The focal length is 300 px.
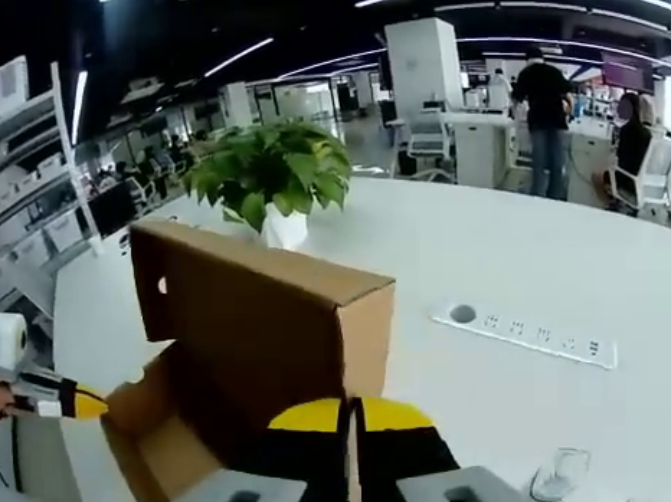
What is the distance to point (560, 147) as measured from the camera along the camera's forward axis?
188.6 cm

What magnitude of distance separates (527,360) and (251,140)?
0.586m

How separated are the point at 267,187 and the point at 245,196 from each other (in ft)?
0.164

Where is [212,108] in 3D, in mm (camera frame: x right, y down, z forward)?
(-2702, -3122, 5719)

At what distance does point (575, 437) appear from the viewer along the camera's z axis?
199 mm

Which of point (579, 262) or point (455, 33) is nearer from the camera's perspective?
point (579, 262)

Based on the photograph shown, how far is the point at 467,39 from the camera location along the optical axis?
450.8 centimetres

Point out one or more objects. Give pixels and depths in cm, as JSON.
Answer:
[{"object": "power strip", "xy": [523, 332], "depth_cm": 35.5}, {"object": "shoe box", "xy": [177, 430], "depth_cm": 30.6}]

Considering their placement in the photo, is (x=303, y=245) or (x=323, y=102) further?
(x=323, y=102)

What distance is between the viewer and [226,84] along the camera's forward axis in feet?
18.530

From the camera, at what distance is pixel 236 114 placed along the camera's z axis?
5.850 meters

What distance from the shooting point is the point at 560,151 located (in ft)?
6.237

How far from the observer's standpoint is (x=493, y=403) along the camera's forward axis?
27.7 centimetres

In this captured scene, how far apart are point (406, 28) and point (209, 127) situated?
444.1cm

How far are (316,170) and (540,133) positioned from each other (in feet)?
7.668

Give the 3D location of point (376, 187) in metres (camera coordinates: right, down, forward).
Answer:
(0.139, -0.218, 1.017)

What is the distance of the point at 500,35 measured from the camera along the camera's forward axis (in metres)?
4.107

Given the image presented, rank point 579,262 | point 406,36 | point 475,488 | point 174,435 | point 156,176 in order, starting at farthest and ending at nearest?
point 156,176
point 406,36
point 579,262
point 174,435
point 475,488
